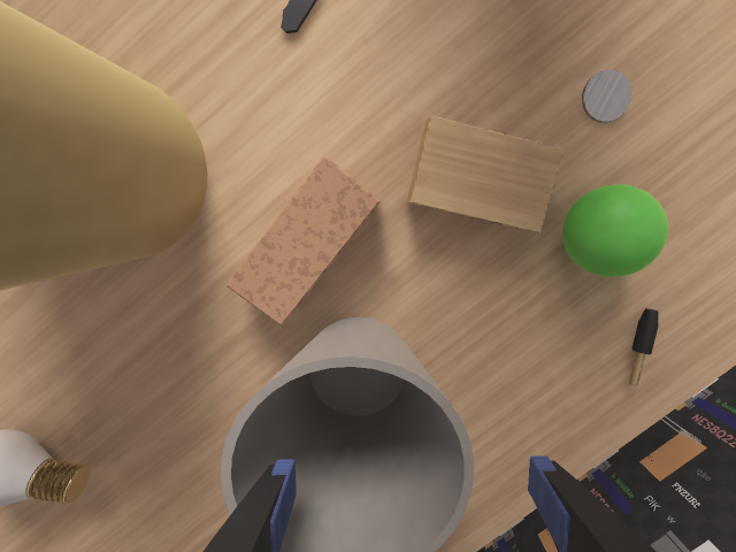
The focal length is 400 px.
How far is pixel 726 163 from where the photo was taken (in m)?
0.181

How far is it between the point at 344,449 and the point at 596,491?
54.2 cm

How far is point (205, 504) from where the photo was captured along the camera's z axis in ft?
0.707

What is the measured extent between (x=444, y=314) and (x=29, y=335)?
20.0cm

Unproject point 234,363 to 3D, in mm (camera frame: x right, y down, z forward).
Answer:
(-66, 44, 202)

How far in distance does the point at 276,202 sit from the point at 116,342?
10.4cm

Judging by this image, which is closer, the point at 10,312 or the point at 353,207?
the point at 353,207

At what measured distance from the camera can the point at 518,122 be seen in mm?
180

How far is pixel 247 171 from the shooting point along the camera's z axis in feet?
0.608

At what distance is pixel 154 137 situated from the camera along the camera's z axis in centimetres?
14.3

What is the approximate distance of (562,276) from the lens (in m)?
0.192

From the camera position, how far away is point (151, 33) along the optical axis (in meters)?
0.176

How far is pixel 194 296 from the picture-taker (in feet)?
0.642

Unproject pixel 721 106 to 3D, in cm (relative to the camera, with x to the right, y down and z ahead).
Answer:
(16.5, -7.9, 17.7)

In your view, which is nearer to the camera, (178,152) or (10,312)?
(178,152)

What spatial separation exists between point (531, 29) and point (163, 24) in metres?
0.159
